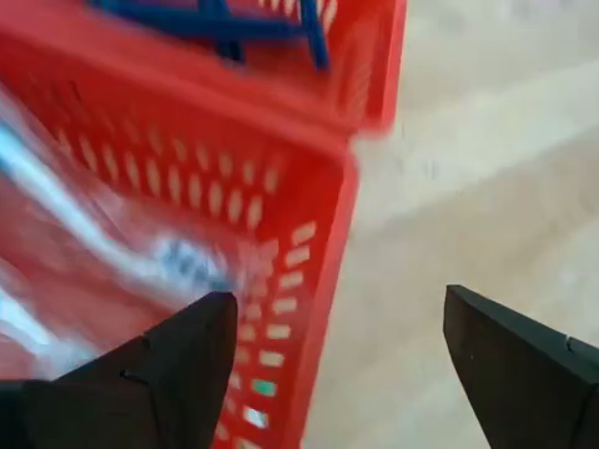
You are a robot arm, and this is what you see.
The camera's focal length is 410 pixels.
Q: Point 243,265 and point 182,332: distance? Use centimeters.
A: 7.3
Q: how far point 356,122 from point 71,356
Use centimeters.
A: 11.2
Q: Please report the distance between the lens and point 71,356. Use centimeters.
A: 12.2
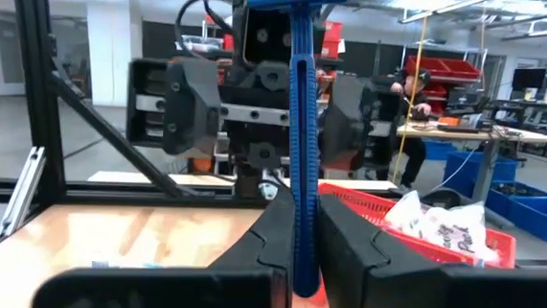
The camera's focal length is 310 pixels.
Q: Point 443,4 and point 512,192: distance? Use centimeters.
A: 309.0
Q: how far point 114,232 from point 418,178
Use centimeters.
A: 343.6
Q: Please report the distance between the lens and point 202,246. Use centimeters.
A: 46.7
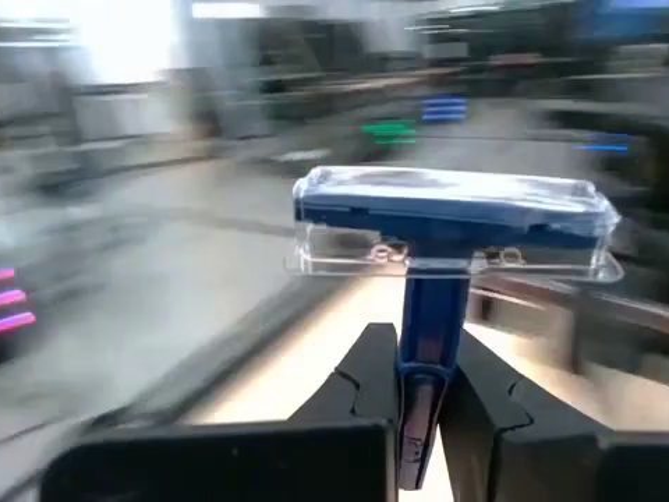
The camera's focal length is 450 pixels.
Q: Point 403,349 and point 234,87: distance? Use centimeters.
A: 459.0
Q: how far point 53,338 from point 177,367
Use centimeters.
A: 78.4
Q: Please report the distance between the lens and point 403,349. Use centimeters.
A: 7.7
